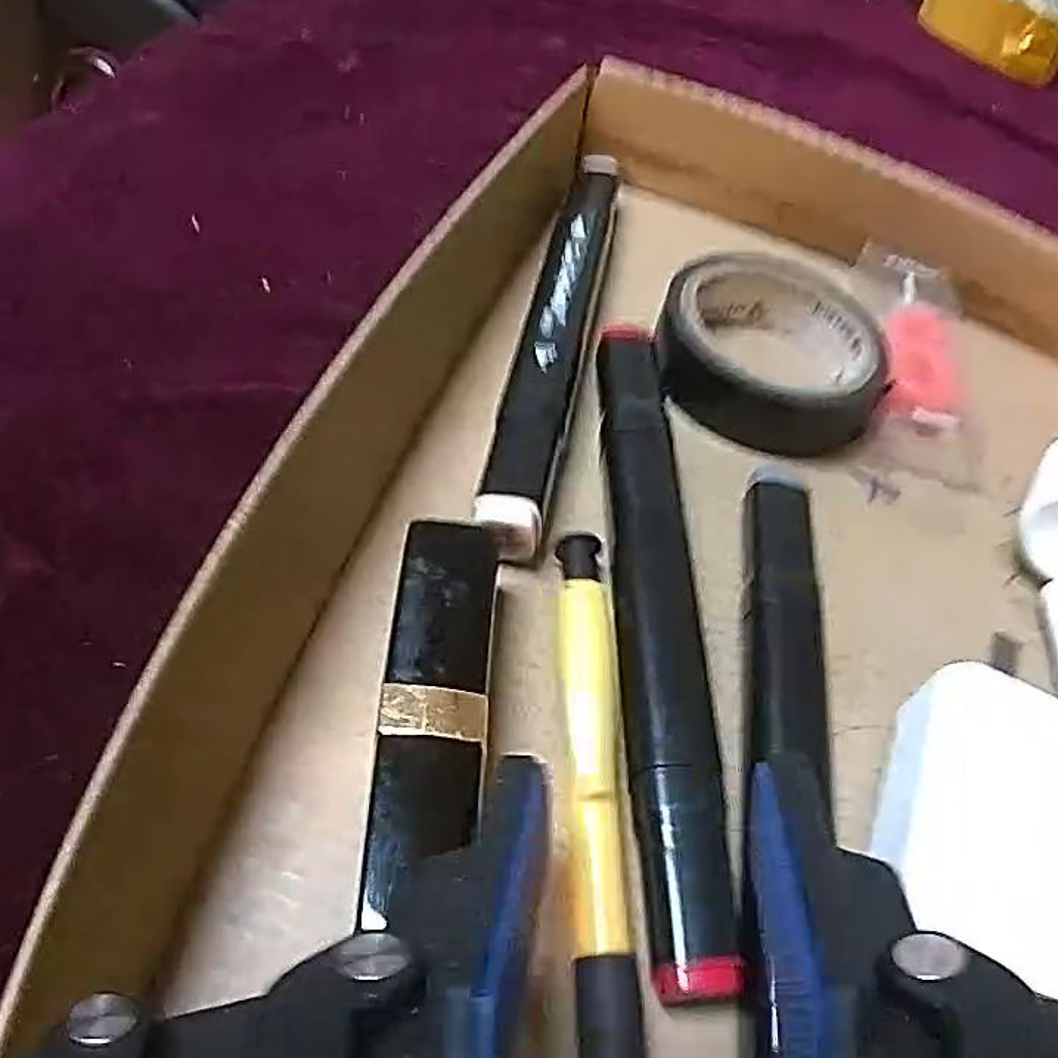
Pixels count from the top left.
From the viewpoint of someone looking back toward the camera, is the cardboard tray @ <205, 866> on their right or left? right
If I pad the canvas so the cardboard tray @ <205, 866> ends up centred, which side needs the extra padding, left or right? left
